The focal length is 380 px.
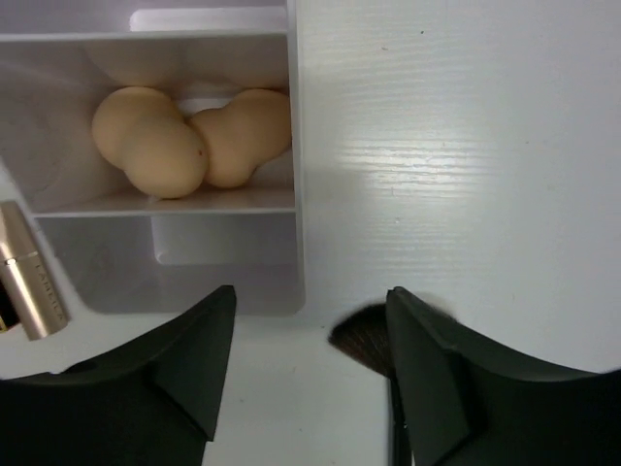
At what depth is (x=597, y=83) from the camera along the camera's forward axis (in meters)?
0.203

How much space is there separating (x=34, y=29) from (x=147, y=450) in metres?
0.226

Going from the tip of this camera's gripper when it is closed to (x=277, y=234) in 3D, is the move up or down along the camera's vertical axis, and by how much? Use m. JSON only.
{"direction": "up", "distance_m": 0.023}

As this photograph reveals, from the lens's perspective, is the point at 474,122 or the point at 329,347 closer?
the point at 474,122

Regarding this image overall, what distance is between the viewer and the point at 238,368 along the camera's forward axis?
0.240 meters

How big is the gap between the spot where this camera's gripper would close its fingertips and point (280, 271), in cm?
7.1

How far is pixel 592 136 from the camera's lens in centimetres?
20.9

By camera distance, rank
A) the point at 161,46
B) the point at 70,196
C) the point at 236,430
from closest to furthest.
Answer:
the point at 161,46 < the point at 70,196 < the point at 236,430

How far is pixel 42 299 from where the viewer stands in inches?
8.56

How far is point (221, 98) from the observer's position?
192mm

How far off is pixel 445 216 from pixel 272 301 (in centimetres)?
11.3

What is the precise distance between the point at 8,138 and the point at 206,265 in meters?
0.118

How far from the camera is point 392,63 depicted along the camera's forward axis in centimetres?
20.1

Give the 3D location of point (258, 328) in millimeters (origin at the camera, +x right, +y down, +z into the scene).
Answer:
(-36, 56, 234)

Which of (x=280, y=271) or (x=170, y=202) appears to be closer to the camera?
(x=170, y=202)

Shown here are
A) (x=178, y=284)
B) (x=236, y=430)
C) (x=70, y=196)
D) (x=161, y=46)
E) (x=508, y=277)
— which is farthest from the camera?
(x=236, y=430)

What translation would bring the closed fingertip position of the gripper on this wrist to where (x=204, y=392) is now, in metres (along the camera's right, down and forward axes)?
(-0.029, 0.022, -0.043)

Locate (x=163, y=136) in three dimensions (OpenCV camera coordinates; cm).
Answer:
(-5.9, -3.9, 14.7)

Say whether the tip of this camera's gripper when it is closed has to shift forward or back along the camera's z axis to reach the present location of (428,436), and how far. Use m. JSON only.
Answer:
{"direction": "back", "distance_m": 0.051}

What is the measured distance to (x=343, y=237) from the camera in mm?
221

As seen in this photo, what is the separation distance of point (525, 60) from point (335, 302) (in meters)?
0.169

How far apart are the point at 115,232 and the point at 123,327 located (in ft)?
0.273

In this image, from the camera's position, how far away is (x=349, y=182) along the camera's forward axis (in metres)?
0.214

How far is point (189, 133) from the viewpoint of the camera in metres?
0.153

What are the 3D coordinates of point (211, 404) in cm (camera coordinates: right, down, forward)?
(-3.2, 5.0, 11.3)

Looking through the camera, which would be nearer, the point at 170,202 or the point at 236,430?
the point at 170,202
